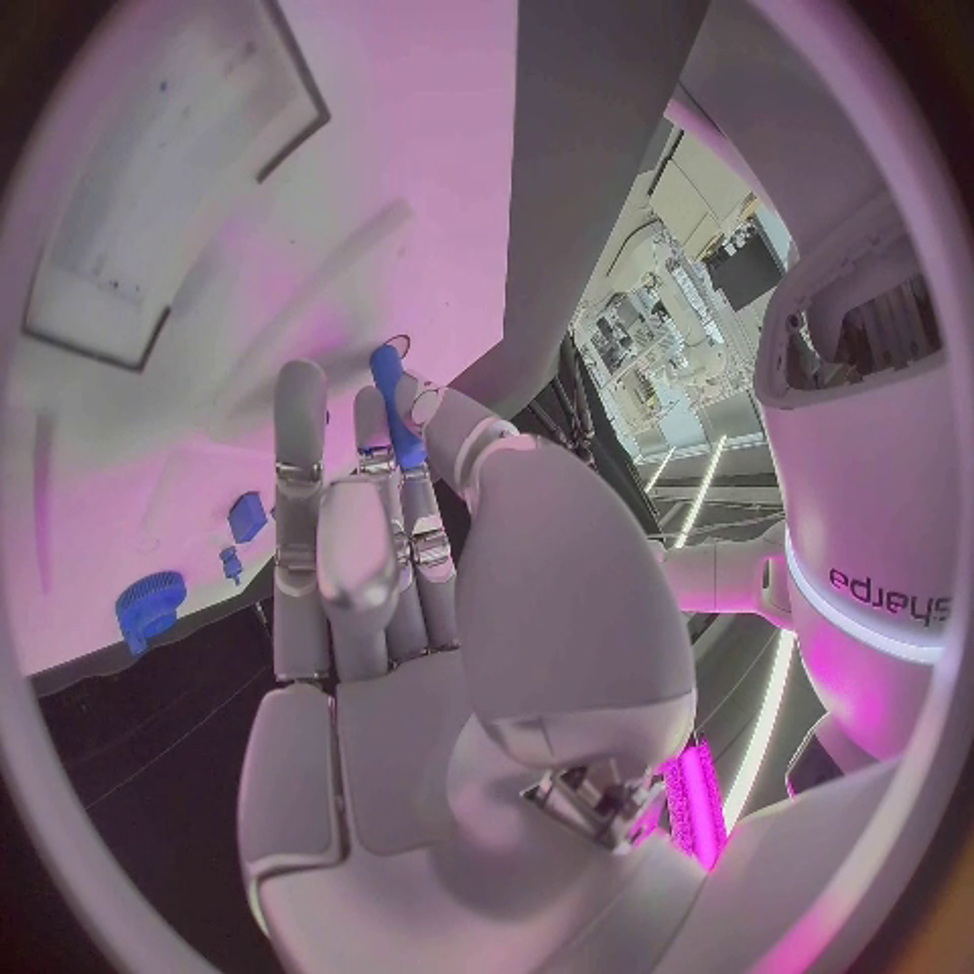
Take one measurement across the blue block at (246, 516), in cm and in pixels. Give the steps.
Actual span ≈ 2.1 cm
Edge pixels: (240, 497), (253, 536)
Apparent span = √((253 − 240)² + (536 − 497)²) = 41 px
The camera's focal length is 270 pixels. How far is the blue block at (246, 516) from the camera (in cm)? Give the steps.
Depth = focal length × actual span ÷ apparent span = 270 × 2.1 ÷ 41 = 13.8 cm
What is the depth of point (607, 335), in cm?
291.1
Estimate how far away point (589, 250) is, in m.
0.20
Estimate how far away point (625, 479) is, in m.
1.44
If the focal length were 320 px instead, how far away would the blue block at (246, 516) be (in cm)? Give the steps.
Depth = focal length × actual span ÷ apparent span = 320 × 2.1 ÷ 41 = 16.4 cm
